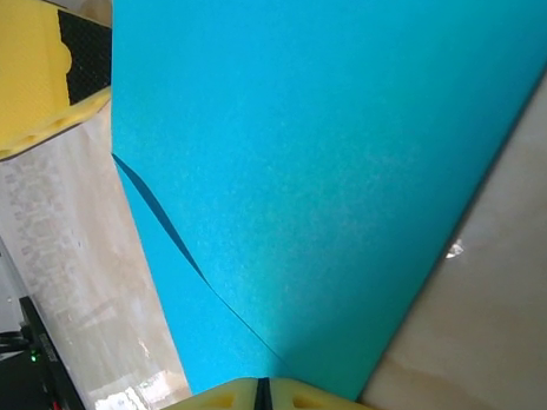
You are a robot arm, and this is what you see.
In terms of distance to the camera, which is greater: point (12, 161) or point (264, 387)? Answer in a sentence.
Point (12, 161) is deeper.
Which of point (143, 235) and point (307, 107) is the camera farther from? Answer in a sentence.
Point (143, 235) is more distant.
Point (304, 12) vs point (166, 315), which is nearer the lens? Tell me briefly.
Point (304, 12), it seems.
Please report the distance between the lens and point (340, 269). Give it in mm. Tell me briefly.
Roughly 71 mm from the viewpoint.
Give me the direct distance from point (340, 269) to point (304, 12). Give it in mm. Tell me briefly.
Straight line: 37 mm.
